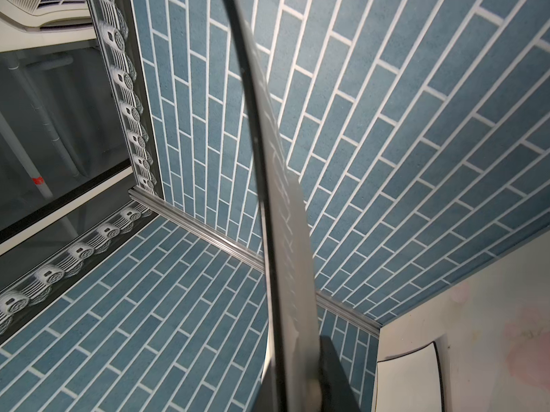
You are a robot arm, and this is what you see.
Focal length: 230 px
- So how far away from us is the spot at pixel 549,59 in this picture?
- The camera is 26.1 centimeters from the spot at pixel 549,59.
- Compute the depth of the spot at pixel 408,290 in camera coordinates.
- Depth: 59.4 centimeters.
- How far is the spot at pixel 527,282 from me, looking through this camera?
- Estimated at 32.9 centimeters.
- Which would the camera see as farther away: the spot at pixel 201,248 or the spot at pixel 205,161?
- Farther: the spot at pixel 201,248
